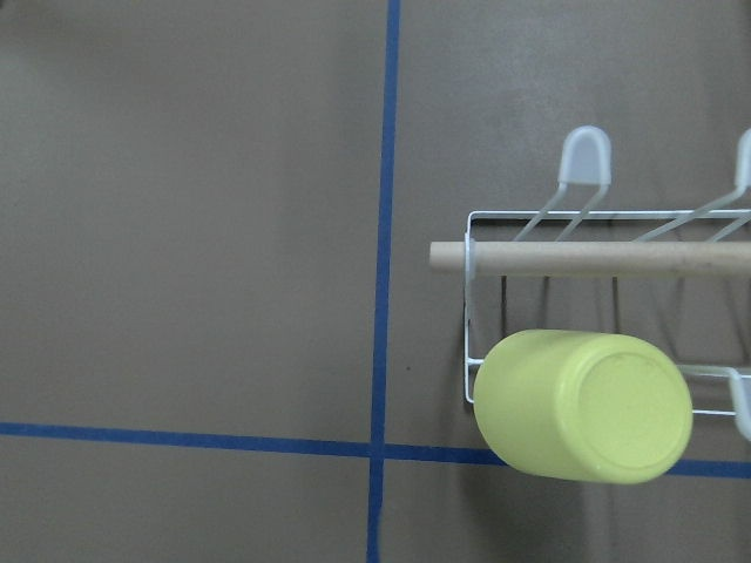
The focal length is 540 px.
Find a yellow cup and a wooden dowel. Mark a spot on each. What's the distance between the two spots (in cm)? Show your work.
Yellow cup: pixel (575, 405), depth ≈ 20.9 cm
Wooden dowel: pixel (496, 258), depth ≈ 21.0 cm
Offset across the image ≈ 6.4 cm
Depth offset = 21.0 - 20.9 = 0.1 cm
Total distance = √(offset across the image² + depth offset²) = √(6.4² + 0.1²) = 6.4 cm
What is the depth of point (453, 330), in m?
0.38
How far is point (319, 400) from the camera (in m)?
0.39
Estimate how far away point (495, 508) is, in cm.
35.6
